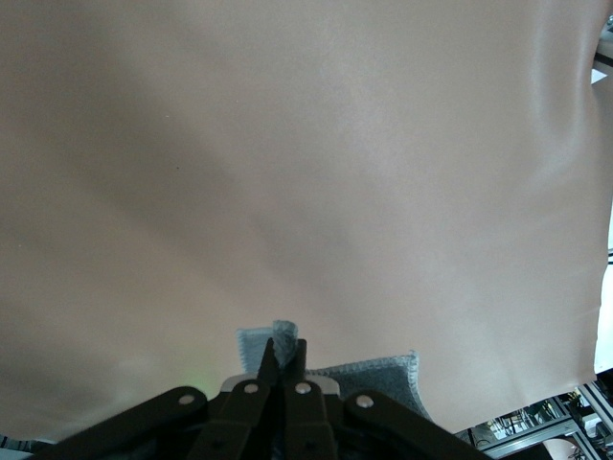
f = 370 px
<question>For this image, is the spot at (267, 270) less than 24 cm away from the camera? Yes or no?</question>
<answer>No</answer>
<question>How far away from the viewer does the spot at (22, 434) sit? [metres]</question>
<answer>0.726 m</answer>
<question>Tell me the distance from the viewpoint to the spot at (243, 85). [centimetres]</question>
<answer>37.3 cm</answer>
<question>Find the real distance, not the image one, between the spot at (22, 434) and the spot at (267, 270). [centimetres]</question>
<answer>62.9 cm</answer>
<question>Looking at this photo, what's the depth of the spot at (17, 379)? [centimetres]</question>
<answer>60.9 cm</answer>
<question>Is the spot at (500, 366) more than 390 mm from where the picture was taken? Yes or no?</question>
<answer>Yes</answer>
